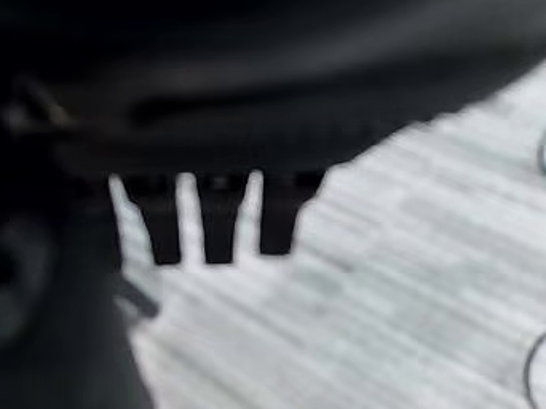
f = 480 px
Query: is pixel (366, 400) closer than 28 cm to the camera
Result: no
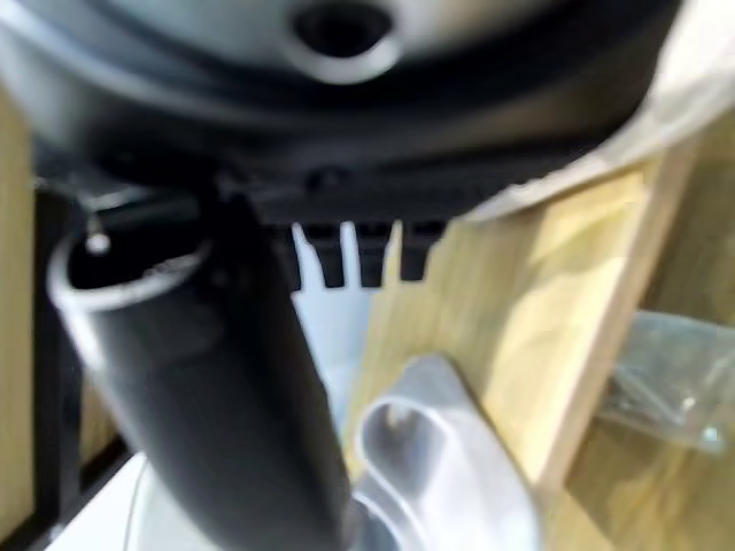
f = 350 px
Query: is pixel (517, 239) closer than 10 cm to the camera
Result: no
